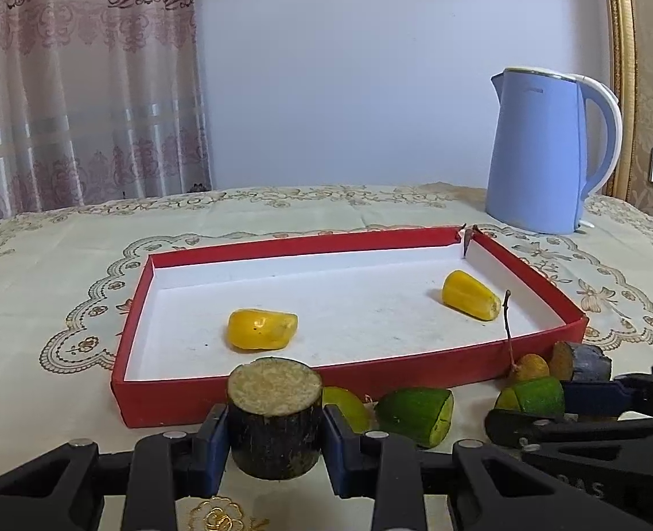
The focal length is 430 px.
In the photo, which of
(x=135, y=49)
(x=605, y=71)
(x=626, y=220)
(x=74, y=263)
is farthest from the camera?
(x=135, y=49)

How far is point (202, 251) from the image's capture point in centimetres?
37.0

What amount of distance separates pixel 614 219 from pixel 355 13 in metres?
0.92

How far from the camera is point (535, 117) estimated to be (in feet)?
1.70

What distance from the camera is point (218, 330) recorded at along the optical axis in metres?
0.30

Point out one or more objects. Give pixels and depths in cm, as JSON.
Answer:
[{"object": "red tray", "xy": [175, 401], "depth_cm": 20.9}]

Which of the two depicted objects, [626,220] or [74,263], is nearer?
[74,263]

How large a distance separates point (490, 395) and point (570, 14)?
109.9 centimetres

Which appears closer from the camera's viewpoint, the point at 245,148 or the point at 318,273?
the point at 318,273

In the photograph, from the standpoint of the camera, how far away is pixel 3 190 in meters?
0.74

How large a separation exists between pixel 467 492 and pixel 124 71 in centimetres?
129.8

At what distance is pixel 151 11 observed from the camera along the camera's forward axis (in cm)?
107.2

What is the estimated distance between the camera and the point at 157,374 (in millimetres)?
254

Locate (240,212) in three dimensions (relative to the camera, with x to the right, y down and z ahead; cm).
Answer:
(-11.8, -7.5, 58.9)

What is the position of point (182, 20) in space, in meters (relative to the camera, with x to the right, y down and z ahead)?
(-0.442, -0.819, 1.192)

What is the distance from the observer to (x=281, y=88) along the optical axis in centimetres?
127.0

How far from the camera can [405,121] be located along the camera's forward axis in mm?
1244

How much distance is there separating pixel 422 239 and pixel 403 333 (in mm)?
141
